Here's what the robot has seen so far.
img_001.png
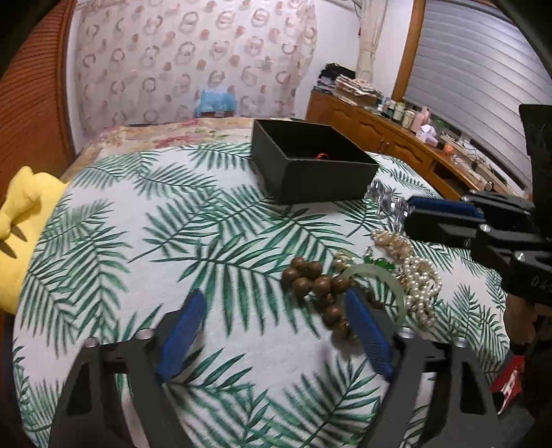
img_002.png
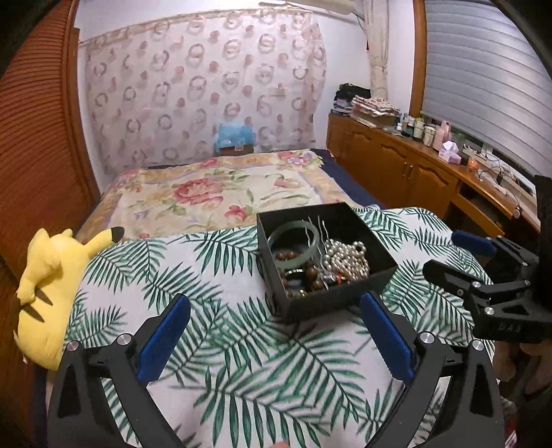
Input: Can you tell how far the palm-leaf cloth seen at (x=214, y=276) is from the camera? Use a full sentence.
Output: The palm-leaf cloth seen at (x=214, y=276) has a depth from the camera of 25.6 centimetres.
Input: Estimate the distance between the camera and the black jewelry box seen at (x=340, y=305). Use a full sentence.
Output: The camera is separated from the black jewelry box seen at (x=340, y=305) by 21.2 centimetres.
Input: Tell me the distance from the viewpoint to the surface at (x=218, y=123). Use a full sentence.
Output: The surface at (x=218, y=123) has a depth from the camera of 173.2 centimetres.
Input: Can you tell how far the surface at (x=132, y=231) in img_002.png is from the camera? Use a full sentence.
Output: The surface at (x=132, y=231) in img_002.png sits 72.4 centimetres from the camera.
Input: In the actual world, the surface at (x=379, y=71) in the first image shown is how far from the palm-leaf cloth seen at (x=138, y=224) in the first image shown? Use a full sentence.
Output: Measured point to point, the surface at (x=379, y=71) in the first image shown and the palm-leaf cloth seen at (x=138, y=224) in the first image shown are 232.5 centimetres apart.
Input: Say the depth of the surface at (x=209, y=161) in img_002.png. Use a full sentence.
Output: The distance between the lens and the surface at (x=209, y=161) in img_002.png is 127.9 centimetres.
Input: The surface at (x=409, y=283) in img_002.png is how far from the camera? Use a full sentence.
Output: The surface at (x=409, y=283) in img_002.png appears at a camera distance of 24.7 centimetres.
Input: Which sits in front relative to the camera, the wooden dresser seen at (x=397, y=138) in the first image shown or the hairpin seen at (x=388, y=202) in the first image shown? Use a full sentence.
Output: In the depth comparison of the wooden dresser seen at (x=397, y=138) in the first image shown and the hairpin seen at (x=388, y=202) in the first image shown, the closer one is the hairpin.
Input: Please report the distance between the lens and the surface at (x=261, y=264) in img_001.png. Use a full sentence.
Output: The surface at (x=261, y=264) in img_001.png is at a depth of 17.3 centimetres.
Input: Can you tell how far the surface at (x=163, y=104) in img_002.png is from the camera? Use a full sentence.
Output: The camera is separated from the surface at (x=163, y=104) in img_002.png by 143.1 centimetres.
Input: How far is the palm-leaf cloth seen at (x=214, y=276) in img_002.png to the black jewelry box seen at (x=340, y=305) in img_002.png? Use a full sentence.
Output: The estimated distance from the black jewelry box seen at (x=340, y=305) in img_002.png to the palm-leaf cloth seen at (x=214, y=276) in img_002.png is 15.5 centimetres.
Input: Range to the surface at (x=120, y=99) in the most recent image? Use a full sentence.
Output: From the lens, the surface at (x=120, y=99) in the most recent image is about 122.5 centimetres away.
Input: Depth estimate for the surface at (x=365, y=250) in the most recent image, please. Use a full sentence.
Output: The estimated depth of the surface at (x=365, y=250) in the most recent image from the camera is 24.9 centimetres.
